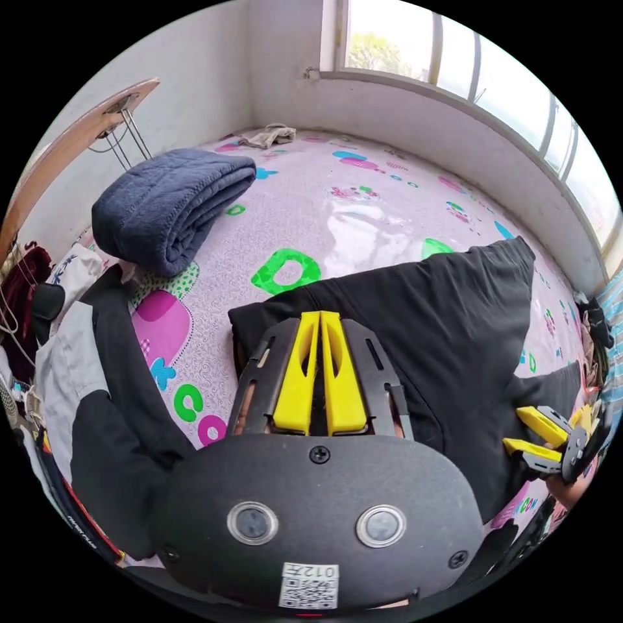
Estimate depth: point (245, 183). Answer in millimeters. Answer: The camera is separated from point (245, 183) by 307 mm.
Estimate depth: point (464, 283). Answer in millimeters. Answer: The camera is separated from point (464, 283) by 245 mm.
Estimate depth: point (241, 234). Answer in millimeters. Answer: The camera is separated from point (241, 234) by 306 mm.
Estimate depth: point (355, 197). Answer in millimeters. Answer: The camera is separated from point (355, 197) by 389 mm.
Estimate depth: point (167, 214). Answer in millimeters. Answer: The camera is separated from point (167, 214) by 172 mm.
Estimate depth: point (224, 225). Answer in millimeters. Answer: The camera is separated from point (224, 225) by 319 mm.
